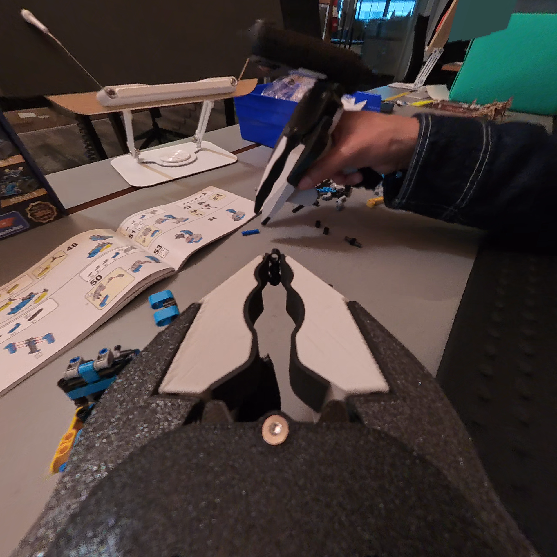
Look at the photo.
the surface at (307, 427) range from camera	0.052 m
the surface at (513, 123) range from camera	0.249 m
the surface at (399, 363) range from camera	0.071 m
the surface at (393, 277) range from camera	0.281 m
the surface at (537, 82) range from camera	0.869 m
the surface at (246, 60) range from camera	0.411 m
